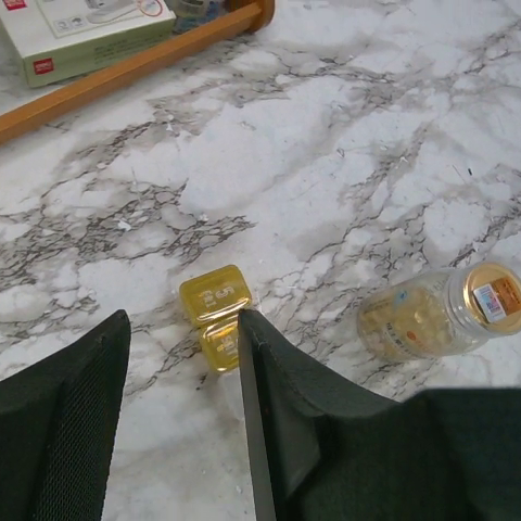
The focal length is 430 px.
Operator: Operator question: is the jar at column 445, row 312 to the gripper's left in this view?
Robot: nope
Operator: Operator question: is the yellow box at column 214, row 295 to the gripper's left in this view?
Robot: nope
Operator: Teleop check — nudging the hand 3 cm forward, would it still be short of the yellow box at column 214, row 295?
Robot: yep
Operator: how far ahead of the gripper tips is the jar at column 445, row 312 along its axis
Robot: Roughly 4.2 cm ahead of the tips.
